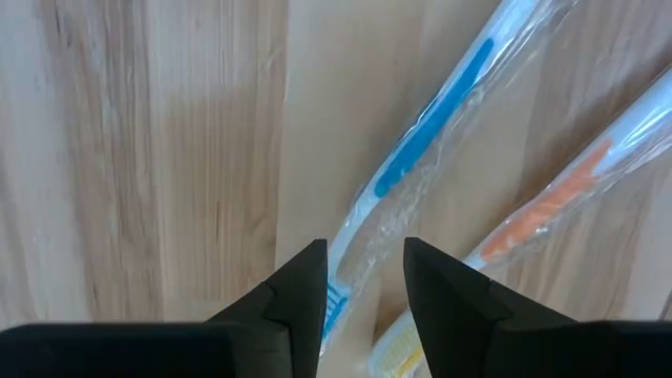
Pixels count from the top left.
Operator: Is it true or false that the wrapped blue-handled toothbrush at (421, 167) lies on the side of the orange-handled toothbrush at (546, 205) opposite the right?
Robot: True
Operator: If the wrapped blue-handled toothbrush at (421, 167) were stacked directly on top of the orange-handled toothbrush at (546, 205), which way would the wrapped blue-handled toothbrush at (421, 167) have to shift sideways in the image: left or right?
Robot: Right
